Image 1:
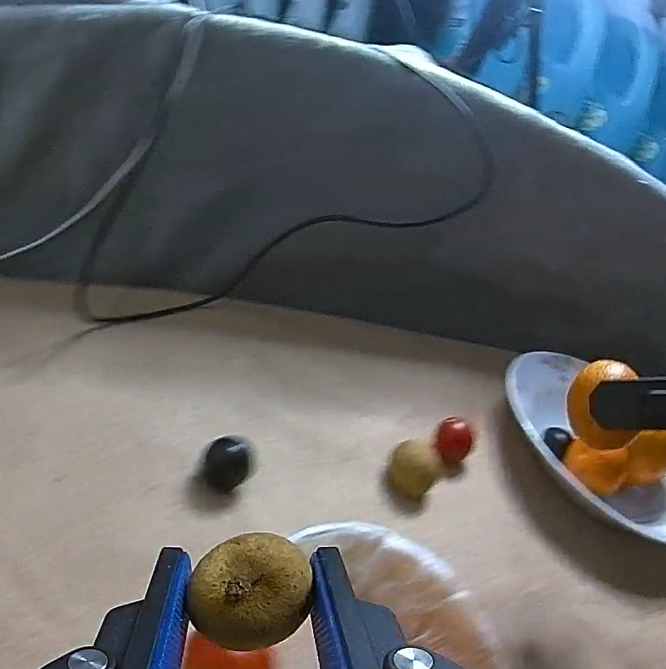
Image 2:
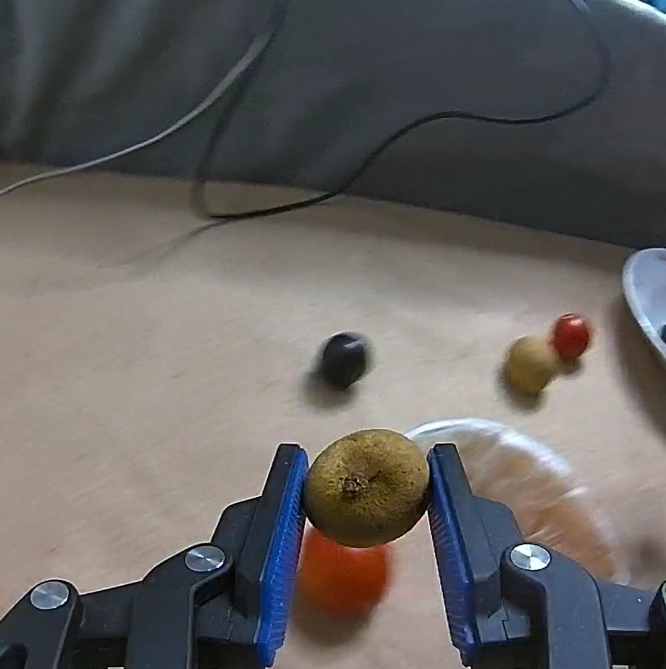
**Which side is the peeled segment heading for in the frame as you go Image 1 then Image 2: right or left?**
right

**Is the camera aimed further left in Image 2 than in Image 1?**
yes

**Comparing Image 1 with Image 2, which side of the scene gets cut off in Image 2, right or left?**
right

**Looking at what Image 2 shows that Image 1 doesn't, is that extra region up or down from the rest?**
down

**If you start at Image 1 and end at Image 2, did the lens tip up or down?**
down

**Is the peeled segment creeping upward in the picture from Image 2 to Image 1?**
no

